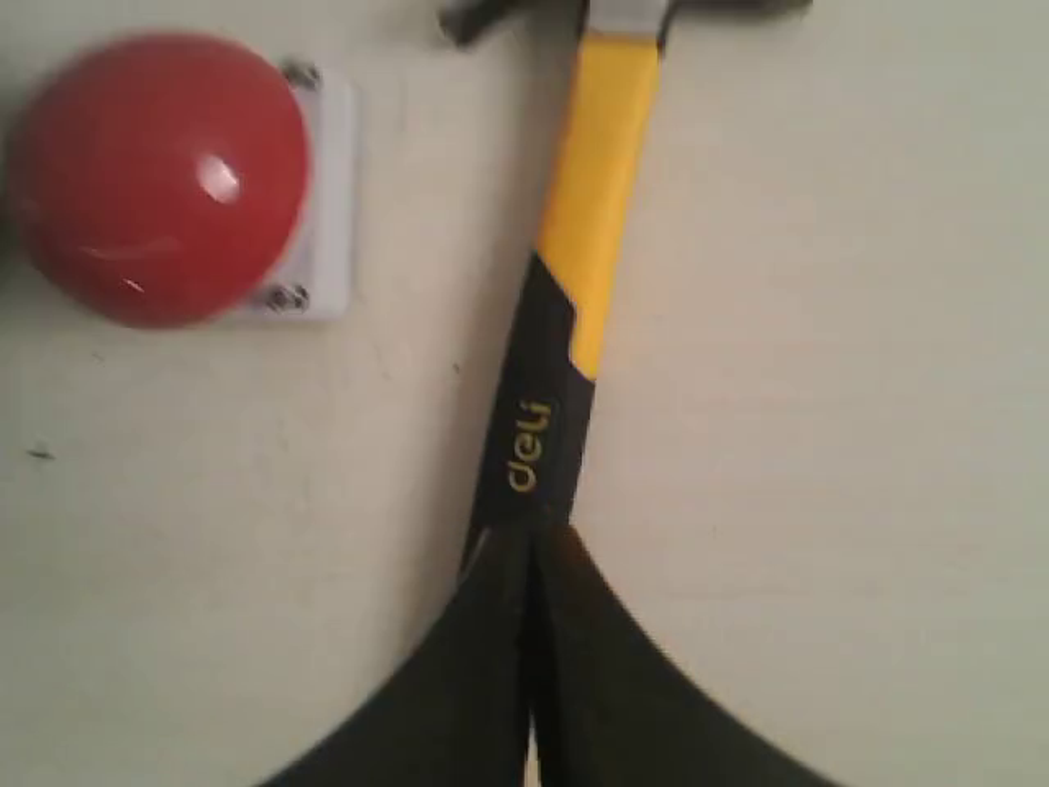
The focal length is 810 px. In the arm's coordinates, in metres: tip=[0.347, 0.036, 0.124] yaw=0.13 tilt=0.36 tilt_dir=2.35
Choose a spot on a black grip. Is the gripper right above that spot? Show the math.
Black grip: pixel (535, 445)
Where the gripper would land: (617, 435)
Offset right in the image ≈ -0.022 m
Offset up in the image ≈ 0.000 m
Image right, in the arm's axes = (cos(yaw), sin(yaw)) = (cos(0.13), sin(0.13)) = (0.992, 0.130)
Image up, in the arm's axes = (-sin(yaw), cos(yaw)) = (-0.130, 0.992)
Move = offset right × image right + offset up × image up = -0.022 × (0.992, 0.130) + 0.000 × (-0.130, 0.992) = (-0.022, -0.003) m
Target = tip + move = (0.347, 0.036) + (-0.022, -0.003) = (0.325, 0.033) m
Distance to move = √((-0.022)² + (-0.003)²) = 0.022 m
Lined up (within 0.02 m)? 0.022 ≥ 0.02, so no
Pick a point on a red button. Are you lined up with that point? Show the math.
Red button: pixel (159, 179)
Where the gripper would land: (617, 435)
Offset right in the image ≈ -0.124 m
Offset up in the image ≈ 0.075 m
Image right, in the arm's axes = (cos(yaw), sin(yaw)) = (cos(0.13), sin(0.13)) = (0.992, 0.130)
Image up, in the arm's axes = (-sin(yaw), cos(yaw)) = (-0.130, 0.992)
Move = offset right × image right + offset up × image up = -0.124 × (0.992, 0.130) + 0.075 × (-0.130, 0.992) = (-0.133, 0.058) m
Target = tip + move = (0.347, 0.036) + (-0.133, 0.058) = (0.214, 0.094) m
Distance to move = √((-0.133)² + 0.058²) = 0.145 m
Lined up (within 0.02 m)? 0.145 ≥ 0.02, so no
